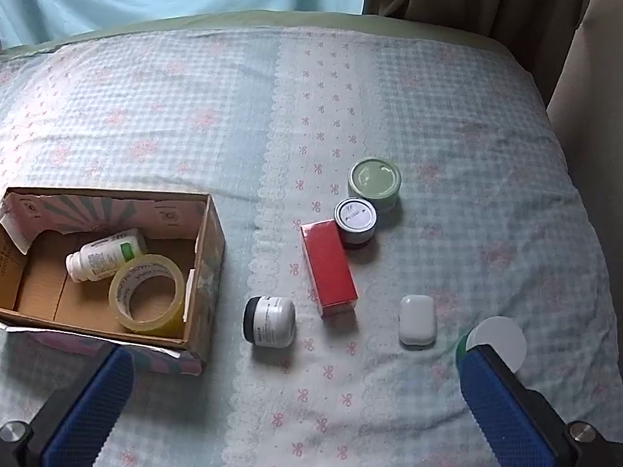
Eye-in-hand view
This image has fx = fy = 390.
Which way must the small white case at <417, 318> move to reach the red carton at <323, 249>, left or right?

left

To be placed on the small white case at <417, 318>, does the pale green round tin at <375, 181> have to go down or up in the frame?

down

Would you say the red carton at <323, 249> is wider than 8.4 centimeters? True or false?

false

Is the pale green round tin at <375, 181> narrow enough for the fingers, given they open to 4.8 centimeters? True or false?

false

